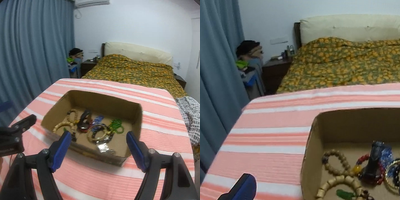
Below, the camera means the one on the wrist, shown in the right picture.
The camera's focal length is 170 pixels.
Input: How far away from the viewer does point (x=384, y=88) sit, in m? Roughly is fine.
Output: 0.58 meters
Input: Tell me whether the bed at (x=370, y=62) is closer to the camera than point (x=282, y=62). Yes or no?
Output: Yes
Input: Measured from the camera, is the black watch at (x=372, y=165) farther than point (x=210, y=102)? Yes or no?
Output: No
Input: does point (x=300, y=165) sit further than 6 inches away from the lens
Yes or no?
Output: Yes
